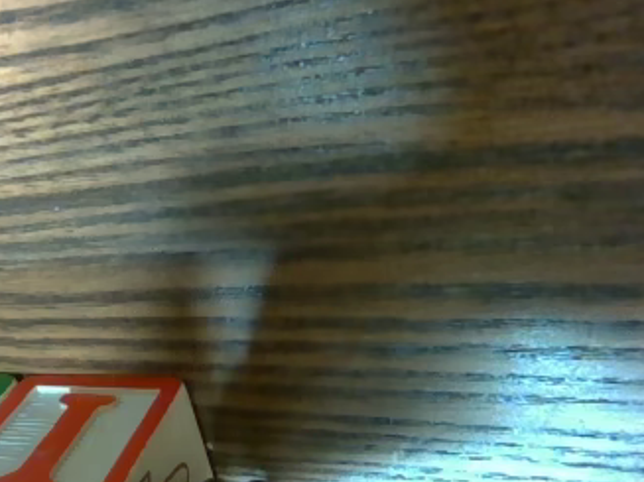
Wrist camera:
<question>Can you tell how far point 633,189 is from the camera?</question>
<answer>0.07 meters.</answer>
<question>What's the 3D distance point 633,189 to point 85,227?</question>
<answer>0.06 meters.</answer>
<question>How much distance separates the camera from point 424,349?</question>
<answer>0.08 meters.</answer>
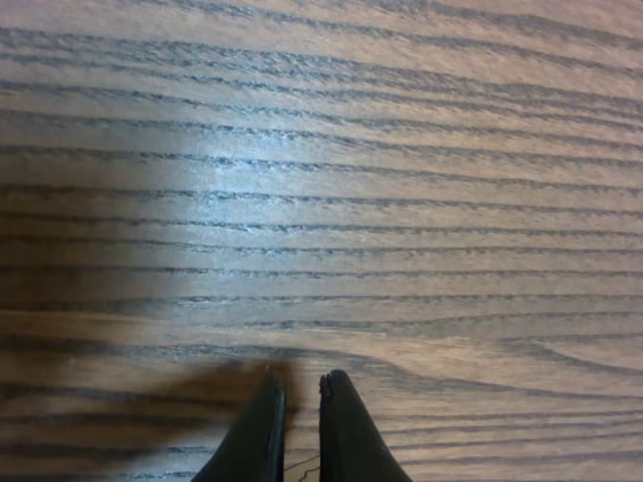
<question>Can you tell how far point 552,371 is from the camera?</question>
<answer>0.15 meters.</answer>
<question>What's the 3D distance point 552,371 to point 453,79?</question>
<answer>0.10 meters.</answer>
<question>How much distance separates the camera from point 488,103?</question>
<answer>0.13 meters.</answer>
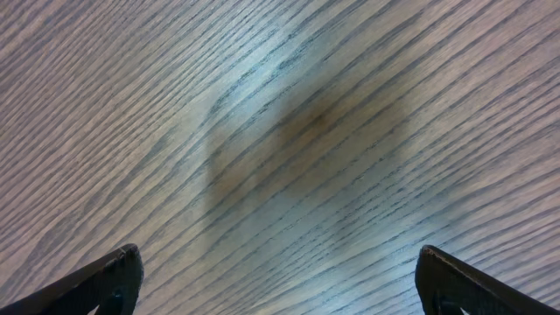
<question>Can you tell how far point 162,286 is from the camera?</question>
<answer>0.19 meters.</answer>
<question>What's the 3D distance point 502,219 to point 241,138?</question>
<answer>0.15 meters.</answer>
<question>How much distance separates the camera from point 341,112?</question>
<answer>0.15 meters.</answer>
